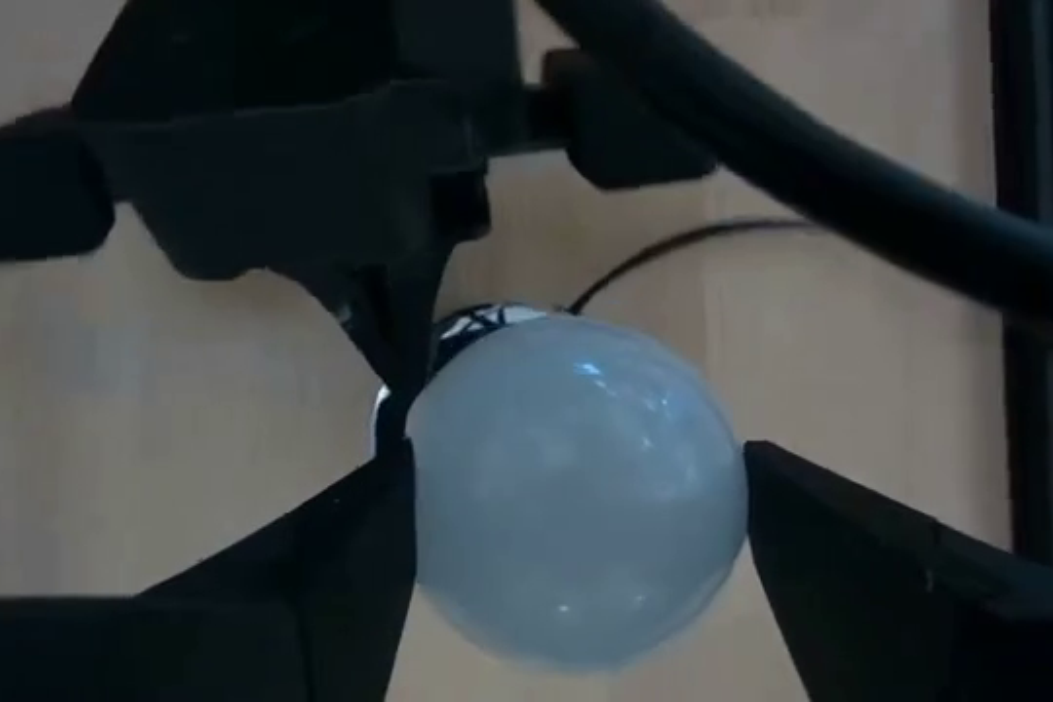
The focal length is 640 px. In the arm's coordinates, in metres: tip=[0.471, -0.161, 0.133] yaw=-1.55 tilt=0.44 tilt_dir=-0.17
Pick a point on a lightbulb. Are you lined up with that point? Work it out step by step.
Lightbulb: pixel (572, 486)
Spot straight below the gripper: (581, 461)
Gap right in the image ≈ -0.003 m
Gap up in the image ≈ -0.002 m
Image right, in the arm's axes = (cos(yaw), sin(yaw)) = (cos(-1.55), sin(-1.55)) = (0.021, -1.000)
Image up, in the arm's axes = (-sin(yaw), cos(yaw)) = (1.000, 0.021)
Move = gap right * image right + gap up * image up = -0.003 * (0.021, -1.000) + (-0.002) * (1.000, 0.021) = (-0.002, 0.003) m
Target = tip + move = (0.471, -0.161) + (-0.002, 0.003) = (0.469, -0.158) m
Distance to move = sqrt((-0.002)^2 + 0.003^2) = 0.004 m
Lined up (within 0.02 m)? 0.004 < 0.02, so yes
